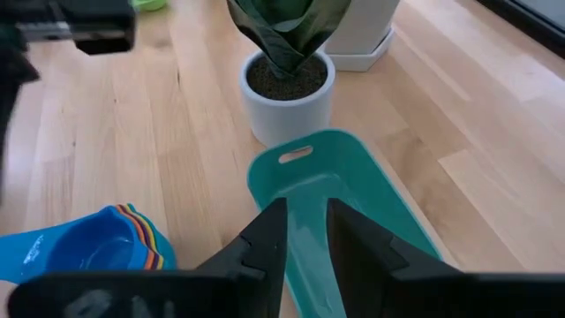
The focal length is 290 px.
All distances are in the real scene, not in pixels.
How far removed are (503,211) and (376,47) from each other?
0.229 metres

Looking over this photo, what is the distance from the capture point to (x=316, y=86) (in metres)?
0.272

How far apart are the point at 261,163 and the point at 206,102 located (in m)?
0.160

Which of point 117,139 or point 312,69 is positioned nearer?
point 312,69

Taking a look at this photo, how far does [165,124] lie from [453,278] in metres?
0.355

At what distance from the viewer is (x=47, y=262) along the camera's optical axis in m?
0.196

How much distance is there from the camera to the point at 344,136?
0.832ft

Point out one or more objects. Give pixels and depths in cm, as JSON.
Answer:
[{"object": "small round white pot", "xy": [287, 105], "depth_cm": 25.5}, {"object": "teal basket", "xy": [360, 190], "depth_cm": 26.6}]

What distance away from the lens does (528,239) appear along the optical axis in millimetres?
246

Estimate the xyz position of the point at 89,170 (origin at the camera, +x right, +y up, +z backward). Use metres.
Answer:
(-0.213, -0.015, -0.319)

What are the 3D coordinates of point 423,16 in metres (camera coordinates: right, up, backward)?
(0.218, 0.215, -0.435)

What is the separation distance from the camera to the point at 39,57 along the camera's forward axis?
0.444 meters

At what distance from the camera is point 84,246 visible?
0.717ft

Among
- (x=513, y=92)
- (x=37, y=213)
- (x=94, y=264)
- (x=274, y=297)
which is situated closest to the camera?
(x=274, y=297)

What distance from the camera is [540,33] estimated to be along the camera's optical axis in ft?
1.246

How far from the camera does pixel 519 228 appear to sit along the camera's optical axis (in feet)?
0.825

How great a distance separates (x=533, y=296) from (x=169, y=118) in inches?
14.42

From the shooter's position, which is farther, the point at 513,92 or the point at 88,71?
the point at 88,71
